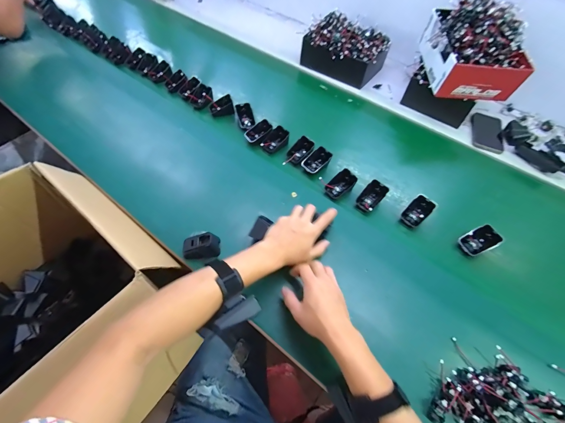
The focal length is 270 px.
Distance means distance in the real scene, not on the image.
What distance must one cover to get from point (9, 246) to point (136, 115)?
421 mm

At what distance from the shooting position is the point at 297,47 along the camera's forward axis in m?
0.966

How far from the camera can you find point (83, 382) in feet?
0.881

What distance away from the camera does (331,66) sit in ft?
2.691

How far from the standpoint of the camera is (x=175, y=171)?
0.645 meters

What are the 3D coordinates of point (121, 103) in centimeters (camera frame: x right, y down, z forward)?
(-45.2, -30.3, 76.1)

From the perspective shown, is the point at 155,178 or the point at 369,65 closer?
the point at 155,178

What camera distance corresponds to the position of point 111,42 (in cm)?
87.2

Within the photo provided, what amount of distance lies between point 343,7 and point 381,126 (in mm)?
640

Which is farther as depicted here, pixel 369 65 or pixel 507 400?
pixel 369 65

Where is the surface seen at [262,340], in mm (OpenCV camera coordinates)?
(-45, 292, 611)

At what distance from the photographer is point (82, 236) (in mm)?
700

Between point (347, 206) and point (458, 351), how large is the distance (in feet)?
1.072

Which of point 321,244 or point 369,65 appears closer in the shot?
point 321,244

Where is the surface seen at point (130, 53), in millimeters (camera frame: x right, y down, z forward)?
(-480, -499, 857)

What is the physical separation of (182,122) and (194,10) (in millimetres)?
717

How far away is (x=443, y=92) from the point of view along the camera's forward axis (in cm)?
68.8

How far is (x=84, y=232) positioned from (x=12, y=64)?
0.690 m

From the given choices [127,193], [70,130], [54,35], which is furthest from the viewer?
[54,35]

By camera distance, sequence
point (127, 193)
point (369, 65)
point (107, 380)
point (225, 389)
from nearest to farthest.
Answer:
point (107, 380)
point (225, 389)
point (127, 193)
point (369, 65)

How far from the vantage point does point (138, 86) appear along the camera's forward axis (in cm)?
81.2

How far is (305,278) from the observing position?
432 millimetres

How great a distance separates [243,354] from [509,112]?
101.1cm
